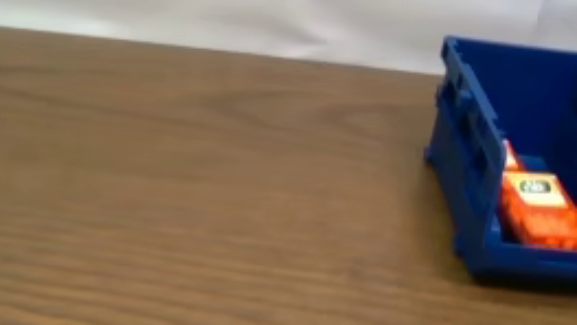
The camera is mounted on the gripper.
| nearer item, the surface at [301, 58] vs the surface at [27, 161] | the surface at [27, 161] |
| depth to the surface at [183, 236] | 0.392 m |
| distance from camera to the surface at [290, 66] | 0.607 m |
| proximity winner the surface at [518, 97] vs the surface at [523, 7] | the surface at [518, 97] |
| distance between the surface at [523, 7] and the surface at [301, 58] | 0.183 m |
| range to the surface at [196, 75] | 0.567 m |
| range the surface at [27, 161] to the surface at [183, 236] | 0.120 m |
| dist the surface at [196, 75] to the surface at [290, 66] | 0.086 m |
